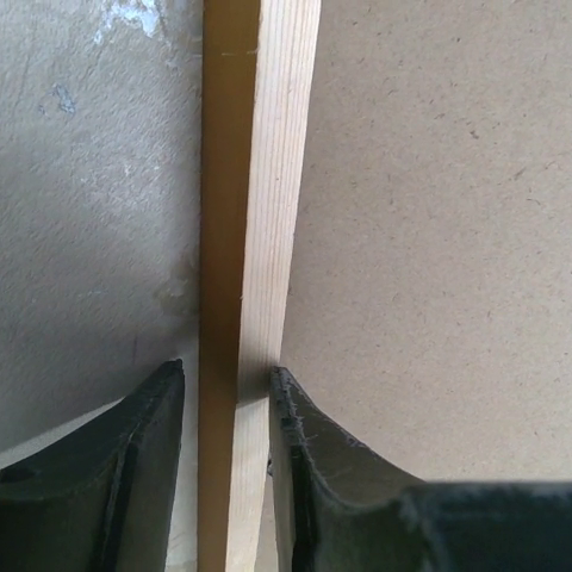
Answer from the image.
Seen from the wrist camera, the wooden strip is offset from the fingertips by 0.9 cm to the right.
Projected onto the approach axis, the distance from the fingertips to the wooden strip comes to 1.8 cm.
